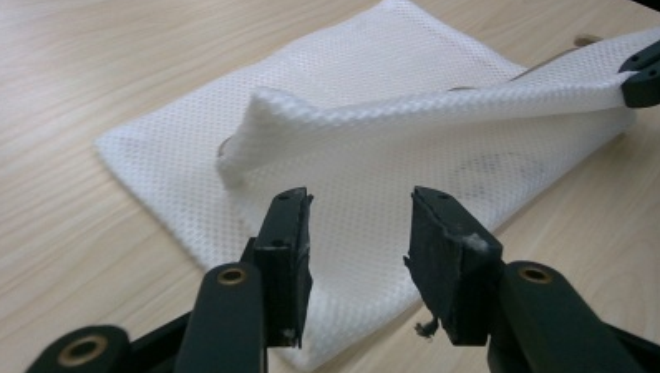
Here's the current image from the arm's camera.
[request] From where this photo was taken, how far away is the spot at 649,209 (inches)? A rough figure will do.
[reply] ~9 inches
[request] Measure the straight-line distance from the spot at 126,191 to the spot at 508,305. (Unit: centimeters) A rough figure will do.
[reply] ~19 centimeters
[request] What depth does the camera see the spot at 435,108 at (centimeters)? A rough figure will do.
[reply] ~16 centimeters
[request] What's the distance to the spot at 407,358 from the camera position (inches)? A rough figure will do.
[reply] ~6 inches
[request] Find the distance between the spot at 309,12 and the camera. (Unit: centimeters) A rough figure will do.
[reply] ~33 centimeters
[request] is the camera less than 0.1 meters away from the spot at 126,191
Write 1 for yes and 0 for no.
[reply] 0
